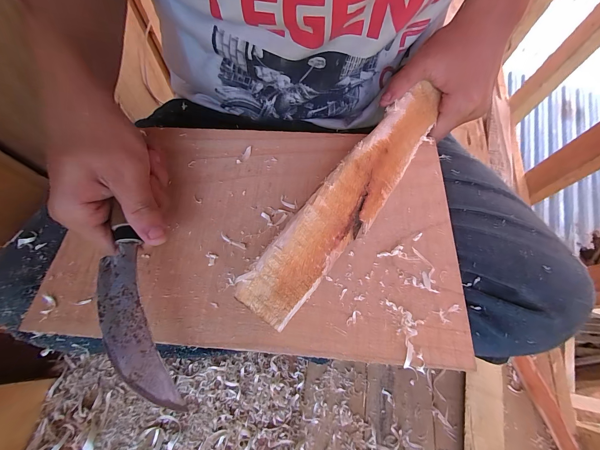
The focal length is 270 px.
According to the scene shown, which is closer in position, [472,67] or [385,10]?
[385,10]

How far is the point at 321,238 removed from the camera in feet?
0.653

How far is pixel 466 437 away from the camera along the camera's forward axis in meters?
0.351

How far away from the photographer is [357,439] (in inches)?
14.19

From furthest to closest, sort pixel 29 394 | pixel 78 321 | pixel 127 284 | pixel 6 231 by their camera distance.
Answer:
pixel 29 394
pixel 6 231
pixel 78 321
pixel 127 284

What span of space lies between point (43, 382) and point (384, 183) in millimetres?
487

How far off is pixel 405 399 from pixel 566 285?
0.870 ft

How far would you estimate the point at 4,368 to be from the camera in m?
0.324

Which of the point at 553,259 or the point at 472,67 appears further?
the point at 472,67

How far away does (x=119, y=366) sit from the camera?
158mm

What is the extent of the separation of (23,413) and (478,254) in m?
0.548

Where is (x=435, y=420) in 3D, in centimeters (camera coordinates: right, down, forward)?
(18.3, 26.4, 36.7)

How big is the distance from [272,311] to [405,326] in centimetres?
9.6

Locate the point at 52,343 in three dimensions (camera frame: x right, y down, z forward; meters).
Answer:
(-0.224, 0.107, 0.246)

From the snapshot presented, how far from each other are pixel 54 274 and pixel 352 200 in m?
0.247

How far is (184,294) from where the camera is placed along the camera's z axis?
21.0 cm

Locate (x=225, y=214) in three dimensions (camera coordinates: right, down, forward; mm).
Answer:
(-66, -9, 240)

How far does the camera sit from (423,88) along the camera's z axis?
258 millimetres

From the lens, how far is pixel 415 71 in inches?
9.58

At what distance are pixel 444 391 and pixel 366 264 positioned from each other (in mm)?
301

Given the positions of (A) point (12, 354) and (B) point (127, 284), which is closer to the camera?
(B) point (127, 284)

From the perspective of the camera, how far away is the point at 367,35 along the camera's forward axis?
0.227 meters

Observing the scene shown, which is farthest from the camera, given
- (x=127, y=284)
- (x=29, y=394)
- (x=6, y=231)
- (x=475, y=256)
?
(x=29, y=394)
